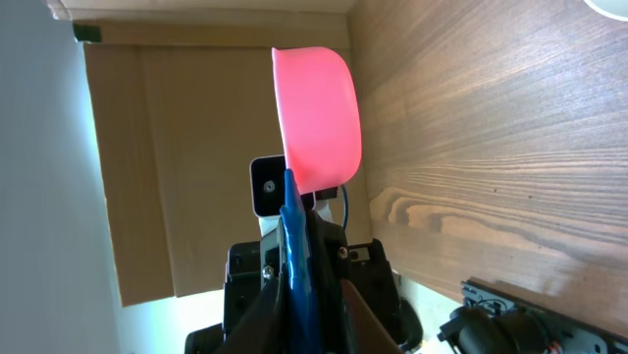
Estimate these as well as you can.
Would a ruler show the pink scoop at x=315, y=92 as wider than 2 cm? yes
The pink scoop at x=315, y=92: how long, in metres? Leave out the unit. 0.062
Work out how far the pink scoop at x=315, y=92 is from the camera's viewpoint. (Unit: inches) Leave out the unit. 5.3
